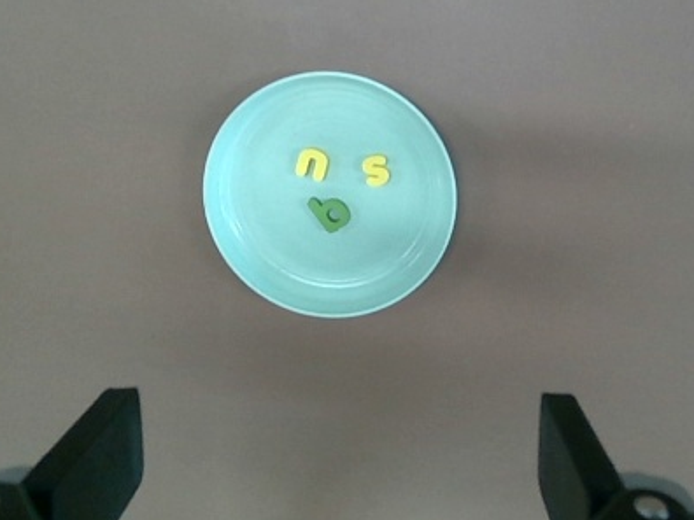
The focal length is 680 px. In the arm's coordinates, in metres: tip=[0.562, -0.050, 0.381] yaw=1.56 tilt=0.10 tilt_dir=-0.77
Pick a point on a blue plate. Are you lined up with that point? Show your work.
Blue plate: pixel (330, 191)
Spot straight below the gripper: (406, 149)
Offset right in the picture: about -0.062 m
Offset up in the picture: about -0.035 m
Picture right, in the arm's axes = (cos(yaw), sin(yaw)) = (cos(1.56), sin(1.56)) = (0.011, 1.000)
Picture up, in the arm's axes = (-sin(yaw), cos(yaw)) = (-1.000, 0.011)
Move = offset right * picture right + offset up * picture up = -0.062 * (0.011, 1.000) + (-0.035) * (-1.000, 0.011) = (0.034, -0.062) m
New position = tip + move = (0.562, -0.050) + (0.034, -0.062) = (0.596, -0.112) m
Distance to move = sqrt(0.034^2 + (-0.062)^2) = 0.071 m
Lined up (within 0.02 m)? 0.071 >= 0.02, so no
